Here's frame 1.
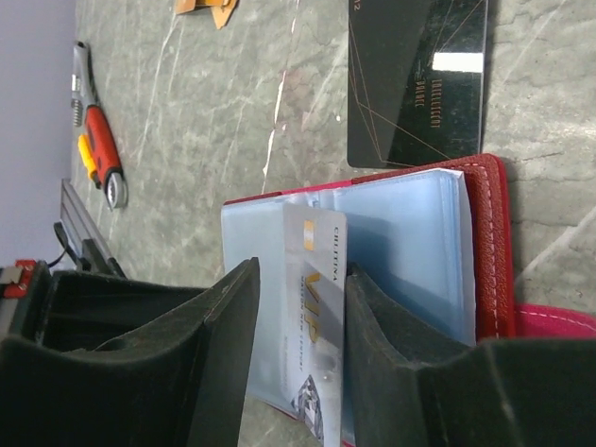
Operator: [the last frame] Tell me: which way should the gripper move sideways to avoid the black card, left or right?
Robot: Left
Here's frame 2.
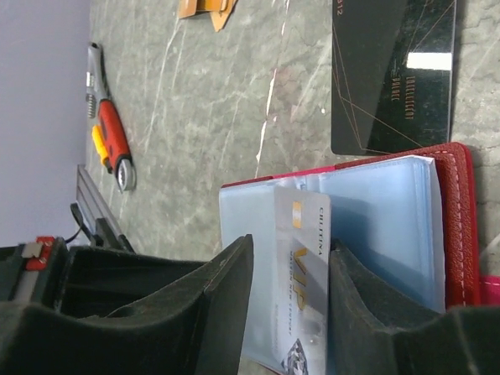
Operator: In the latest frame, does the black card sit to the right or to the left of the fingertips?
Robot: Right
